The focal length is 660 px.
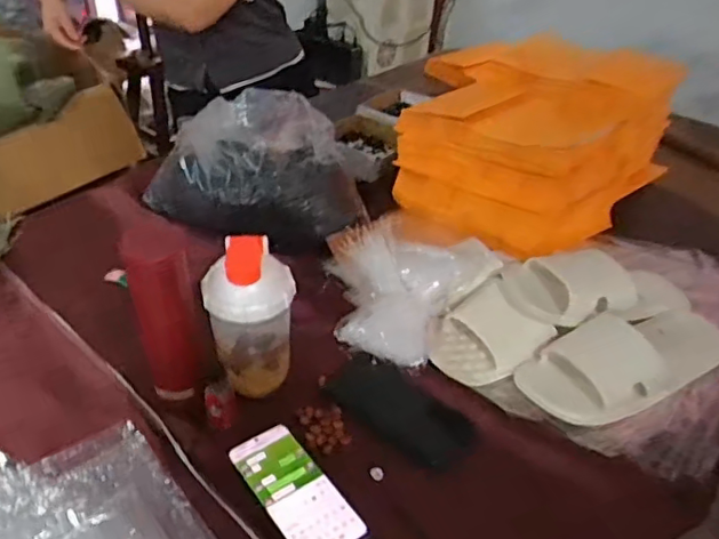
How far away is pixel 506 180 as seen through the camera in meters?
1.058

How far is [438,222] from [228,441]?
599 millimetres

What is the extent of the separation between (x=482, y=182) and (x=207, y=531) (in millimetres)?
670

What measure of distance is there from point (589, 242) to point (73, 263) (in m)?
0.821

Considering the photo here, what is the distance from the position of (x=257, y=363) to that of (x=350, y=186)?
434 mm

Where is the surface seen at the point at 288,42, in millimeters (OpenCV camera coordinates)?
(-185, -577, 1703)

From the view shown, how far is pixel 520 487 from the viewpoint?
66.5cm

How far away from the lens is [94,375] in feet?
2.557

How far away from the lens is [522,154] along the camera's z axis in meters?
1.060

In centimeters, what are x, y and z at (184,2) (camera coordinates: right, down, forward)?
(-40.0, -60.6, 149.5)

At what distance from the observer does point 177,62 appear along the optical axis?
1.677m

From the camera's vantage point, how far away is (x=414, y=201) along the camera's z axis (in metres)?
1.198

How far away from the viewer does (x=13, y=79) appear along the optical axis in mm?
1407

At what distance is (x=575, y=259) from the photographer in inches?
37.25

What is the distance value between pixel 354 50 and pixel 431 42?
1.349ft

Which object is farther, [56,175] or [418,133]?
[56,175]

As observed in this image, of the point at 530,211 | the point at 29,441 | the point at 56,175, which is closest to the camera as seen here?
the point at 29,441

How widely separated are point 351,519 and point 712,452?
1.380ft

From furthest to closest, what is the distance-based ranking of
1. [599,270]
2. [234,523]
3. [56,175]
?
[56,175] > [599,270] > [234,523]

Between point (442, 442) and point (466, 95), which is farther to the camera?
point (466, 95)

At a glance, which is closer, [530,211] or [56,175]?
[530,211]

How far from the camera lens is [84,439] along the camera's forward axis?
0.708 m

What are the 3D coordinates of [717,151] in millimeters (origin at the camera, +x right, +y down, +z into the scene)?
(744, -245, 1508)
